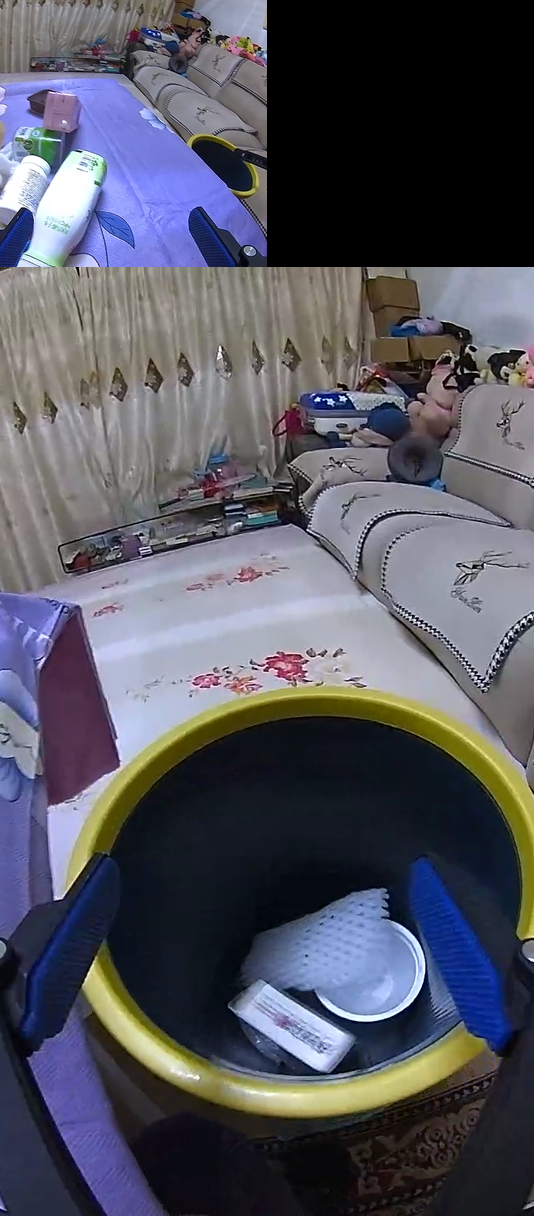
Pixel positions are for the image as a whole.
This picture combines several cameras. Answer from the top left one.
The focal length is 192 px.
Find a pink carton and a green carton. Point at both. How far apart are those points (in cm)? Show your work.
Pink carton: at (60, 111), depth: about 23.5 cm
Green carton: at (39, 142), depth: about 24.1 cm
Offset in the image plane: about 5.0 cm
Depth offset = 24.1 - 23.5 = 0.6 cm
Distance = sqrt(offset in the image plane^2 + depth offset^2) = sqrt(5.0^2 + 0.6^2) = 5.0 cm
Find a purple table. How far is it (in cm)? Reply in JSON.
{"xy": [157, 170], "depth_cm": 30.3}
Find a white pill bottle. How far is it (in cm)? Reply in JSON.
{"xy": [23, 188], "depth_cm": 18.3}
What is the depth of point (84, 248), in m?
0.191
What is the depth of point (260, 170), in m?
0.795
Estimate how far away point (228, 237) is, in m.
0.075
